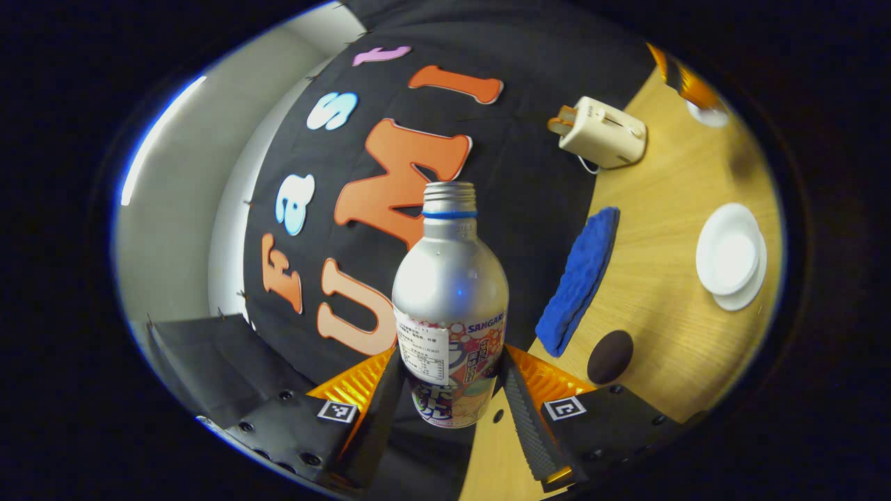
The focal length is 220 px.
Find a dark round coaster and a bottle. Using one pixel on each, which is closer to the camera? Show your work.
Dark round coaster: pixel (610, 355), depth: about 20.2 cm
Bottle: pixel (450, 284), depth: about 9.4 cm
Comparison: 9.4 < 20.2
Closer to the camera: bottle
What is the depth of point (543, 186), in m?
0.474
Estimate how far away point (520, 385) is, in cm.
8.6
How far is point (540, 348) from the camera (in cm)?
43.4
